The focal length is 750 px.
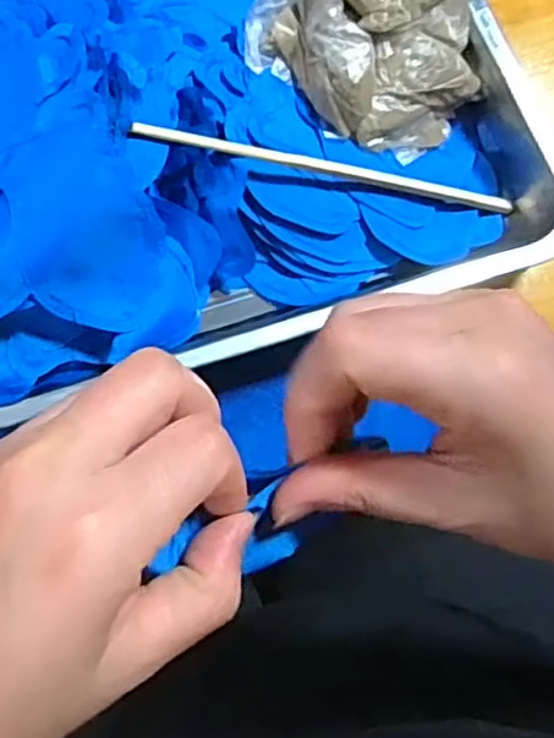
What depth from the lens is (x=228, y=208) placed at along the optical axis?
0.387m

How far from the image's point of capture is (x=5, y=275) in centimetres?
34.8

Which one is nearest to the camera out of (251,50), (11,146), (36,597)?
(36,597)

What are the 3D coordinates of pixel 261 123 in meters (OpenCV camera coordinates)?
(-0.009, -0.139, 0.403)

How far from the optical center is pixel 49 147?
346 mm

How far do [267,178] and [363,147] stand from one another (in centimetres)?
6.5

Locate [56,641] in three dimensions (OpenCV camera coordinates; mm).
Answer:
(-50, 59, 172)

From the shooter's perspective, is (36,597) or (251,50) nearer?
(36,597)

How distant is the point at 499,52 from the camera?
42.7 centimetres

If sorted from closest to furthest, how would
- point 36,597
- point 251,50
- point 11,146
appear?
point 36,597
point 11,146
point 251,50

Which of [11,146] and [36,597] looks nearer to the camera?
[36,597]

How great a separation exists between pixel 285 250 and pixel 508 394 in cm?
23.2

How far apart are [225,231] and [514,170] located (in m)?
0.177

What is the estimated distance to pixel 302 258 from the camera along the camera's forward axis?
1.352 ft

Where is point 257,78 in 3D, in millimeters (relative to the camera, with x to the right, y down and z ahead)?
(-11, -165, 404)

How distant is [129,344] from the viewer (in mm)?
375

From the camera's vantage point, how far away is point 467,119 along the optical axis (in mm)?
450

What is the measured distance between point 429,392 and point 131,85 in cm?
24.5

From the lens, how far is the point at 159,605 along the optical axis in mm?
206

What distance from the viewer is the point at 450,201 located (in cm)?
42.9

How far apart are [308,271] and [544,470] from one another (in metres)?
0.230
